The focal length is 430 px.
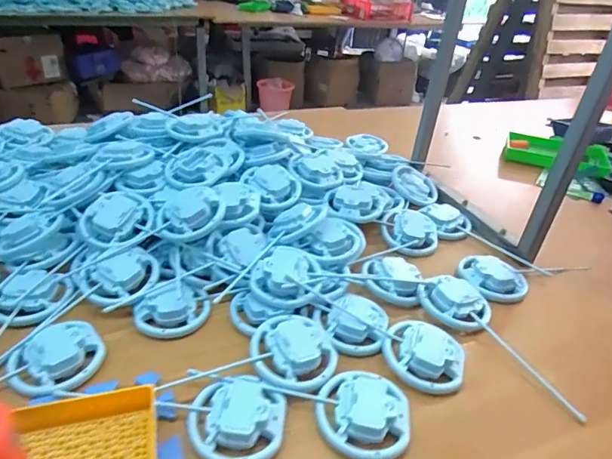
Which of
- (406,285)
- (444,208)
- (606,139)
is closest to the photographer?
(406,285)

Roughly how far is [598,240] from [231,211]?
29.16 inches

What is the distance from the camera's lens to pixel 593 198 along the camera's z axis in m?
1.084

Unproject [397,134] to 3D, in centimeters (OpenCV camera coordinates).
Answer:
(31.2, -32.7, 150.0)

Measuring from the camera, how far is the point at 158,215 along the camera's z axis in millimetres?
645

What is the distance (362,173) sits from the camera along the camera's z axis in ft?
2.937

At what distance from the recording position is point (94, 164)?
71.5 cm

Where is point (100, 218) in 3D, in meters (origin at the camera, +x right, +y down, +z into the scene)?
(-0.305, -0.016, 0.631)

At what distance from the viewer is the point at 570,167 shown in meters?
0.658

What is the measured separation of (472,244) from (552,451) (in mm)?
392

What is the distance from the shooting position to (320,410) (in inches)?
18.78

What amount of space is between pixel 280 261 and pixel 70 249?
0.324 m

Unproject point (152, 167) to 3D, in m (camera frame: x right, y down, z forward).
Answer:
(-0.265, -0.106, 0.734)

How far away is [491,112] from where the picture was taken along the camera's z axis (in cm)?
163.0

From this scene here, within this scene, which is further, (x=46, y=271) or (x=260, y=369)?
(x=46, y=271)

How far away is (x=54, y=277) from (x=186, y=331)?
19.9 cm

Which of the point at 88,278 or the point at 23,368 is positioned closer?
the point at 23,368

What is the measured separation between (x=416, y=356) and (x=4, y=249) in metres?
0.596

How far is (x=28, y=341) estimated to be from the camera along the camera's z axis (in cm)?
50.6

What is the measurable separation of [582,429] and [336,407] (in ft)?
0.940

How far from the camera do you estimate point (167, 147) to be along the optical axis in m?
0.821

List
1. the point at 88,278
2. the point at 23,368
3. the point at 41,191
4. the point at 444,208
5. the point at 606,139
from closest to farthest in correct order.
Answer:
1. the point at 23,368
2. the point at 88,278
3. the point at 41,191
4. the point at 444,208
5. the point at 606,139

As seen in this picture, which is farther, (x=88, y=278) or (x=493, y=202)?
(x=493, y=202)
